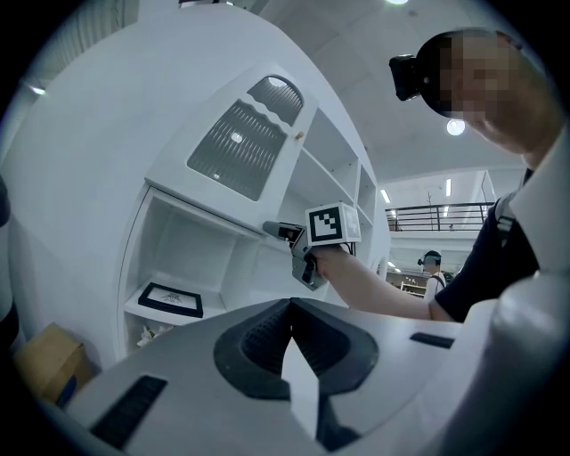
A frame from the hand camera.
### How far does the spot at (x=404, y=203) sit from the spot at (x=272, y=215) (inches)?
Looks like 240.1 inches.

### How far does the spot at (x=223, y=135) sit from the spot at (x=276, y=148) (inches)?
Looks like 5.8 inches.

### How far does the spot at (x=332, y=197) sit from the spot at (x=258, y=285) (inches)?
Looks like 21.8 inches.

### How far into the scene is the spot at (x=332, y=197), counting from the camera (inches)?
About 25.5 inches from the camera.

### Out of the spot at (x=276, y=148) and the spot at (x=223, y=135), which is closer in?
The spot at (x=223, y=135) is nearer the lens.

